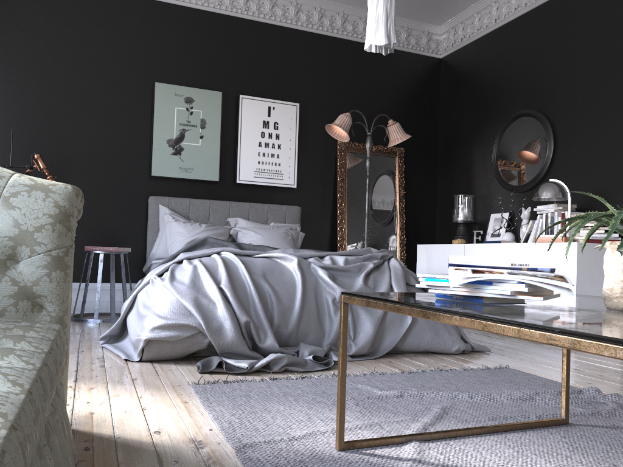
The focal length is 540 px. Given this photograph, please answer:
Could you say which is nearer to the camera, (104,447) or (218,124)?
(104,447)

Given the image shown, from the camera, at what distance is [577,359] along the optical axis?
3.97 meters

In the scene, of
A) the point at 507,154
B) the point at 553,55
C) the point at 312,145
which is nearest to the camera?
the point at 553,55

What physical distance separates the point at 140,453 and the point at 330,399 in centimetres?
100

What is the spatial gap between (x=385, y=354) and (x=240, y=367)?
4.01 feet

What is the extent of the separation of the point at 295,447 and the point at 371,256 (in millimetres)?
2459

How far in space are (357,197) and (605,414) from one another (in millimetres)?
4754

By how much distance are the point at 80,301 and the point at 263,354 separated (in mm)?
3146

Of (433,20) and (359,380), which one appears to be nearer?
(359,380)

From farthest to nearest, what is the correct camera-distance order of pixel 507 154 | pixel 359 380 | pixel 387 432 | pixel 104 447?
pixel 507 154
pixel 359 380
pixel 387 432
pixel 104 447

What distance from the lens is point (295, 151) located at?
6.66m

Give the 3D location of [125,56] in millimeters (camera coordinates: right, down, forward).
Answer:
(-2054, -2072, 5961)

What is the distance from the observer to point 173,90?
611 cm

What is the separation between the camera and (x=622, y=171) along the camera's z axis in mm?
4902

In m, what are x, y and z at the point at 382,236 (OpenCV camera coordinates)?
(0.92, -0.10, 7.03)

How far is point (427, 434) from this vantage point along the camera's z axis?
2.04m

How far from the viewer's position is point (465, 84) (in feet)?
23.1

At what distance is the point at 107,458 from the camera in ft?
5.82

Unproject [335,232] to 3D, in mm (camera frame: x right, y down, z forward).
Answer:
(308, -150, 6914)

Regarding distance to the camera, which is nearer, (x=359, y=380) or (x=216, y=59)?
(x=359, y=380)

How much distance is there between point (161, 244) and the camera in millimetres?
5717

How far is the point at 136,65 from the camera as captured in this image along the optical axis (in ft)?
19.7

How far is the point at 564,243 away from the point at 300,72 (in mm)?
3791
